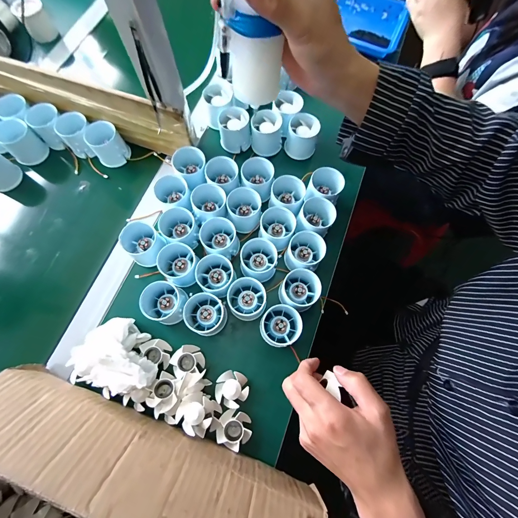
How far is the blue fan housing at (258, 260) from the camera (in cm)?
39.0
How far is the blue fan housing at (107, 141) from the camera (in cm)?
45.2
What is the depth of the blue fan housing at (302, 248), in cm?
39.2
